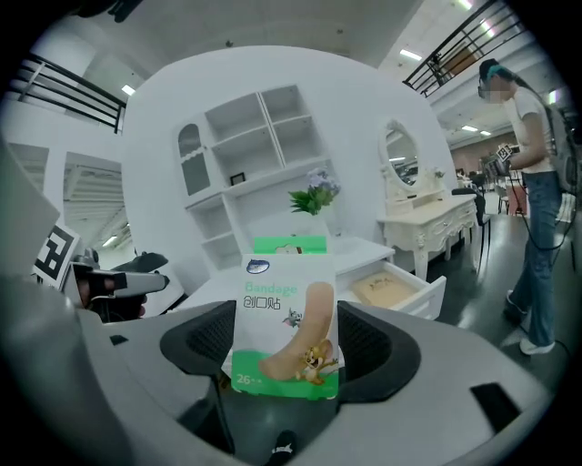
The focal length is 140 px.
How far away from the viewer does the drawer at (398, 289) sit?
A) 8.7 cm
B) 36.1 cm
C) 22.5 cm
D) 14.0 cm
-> B) 36.1 cm
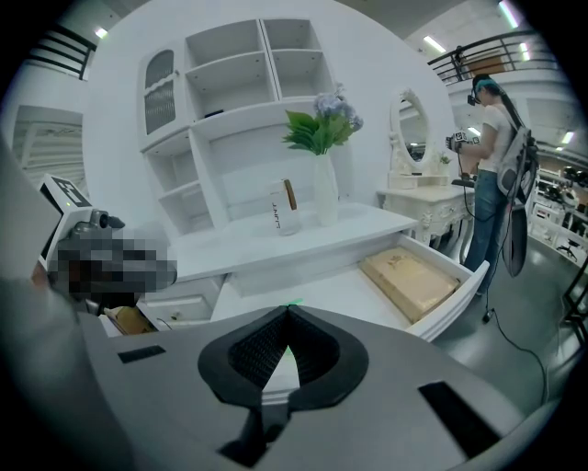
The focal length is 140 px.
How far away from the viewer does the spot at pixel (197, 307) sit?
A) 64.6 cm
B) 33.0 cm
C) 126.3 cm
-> B) 33.0 cm
